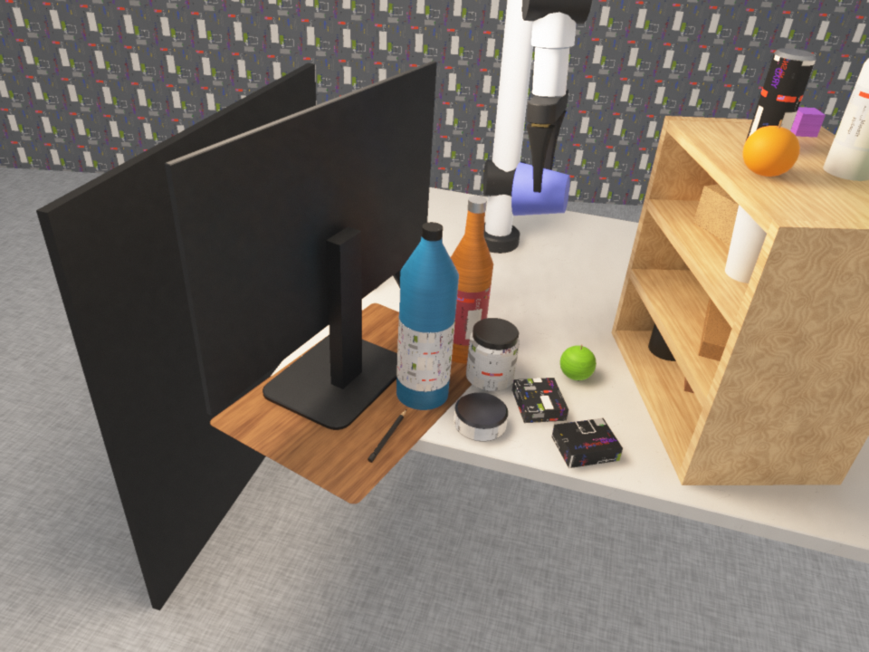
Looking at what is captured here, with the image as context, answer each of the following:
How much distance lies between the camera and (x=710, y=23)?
10.271 ft

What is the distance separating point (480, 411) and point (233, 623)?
908 millimetres

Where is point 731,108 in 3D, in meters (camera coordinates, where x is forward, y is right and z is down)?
(3.346, 1.439, -1.054)

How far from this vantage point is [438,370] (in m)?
1.09

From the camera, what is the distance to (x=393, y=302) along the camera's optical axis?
54.93 inches

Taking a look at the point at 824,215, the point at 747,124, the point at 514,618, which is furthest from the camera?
the point at 514,618

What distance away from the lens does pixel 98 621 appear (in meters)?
1.56

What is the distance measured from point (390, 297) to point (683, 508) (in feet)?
2.26

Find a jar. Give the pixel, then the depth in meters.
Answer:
(492, 354), 1.132 meters

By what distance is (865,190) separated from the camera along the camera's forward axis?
2.941 ft

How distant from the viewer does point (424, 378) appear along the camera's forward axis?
1096 millimetres

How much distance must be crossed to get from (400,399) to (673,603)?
100.8 centimetres

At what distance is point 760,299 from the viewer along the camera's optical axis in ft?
2.77

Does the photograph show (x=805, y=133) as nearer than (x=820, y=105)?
Yes

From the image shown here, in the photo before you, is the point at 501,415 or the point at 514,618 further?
the point at 514,618

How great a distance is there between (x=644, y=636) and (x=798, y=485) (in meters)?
0.75

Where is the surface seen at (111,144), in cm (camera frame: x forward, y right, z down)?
(349.0, -162.9, -91.6)

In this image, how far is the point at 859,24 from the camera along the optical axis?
312.7cm

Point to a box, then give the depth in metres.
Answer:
(539, 400), 1.132 metres
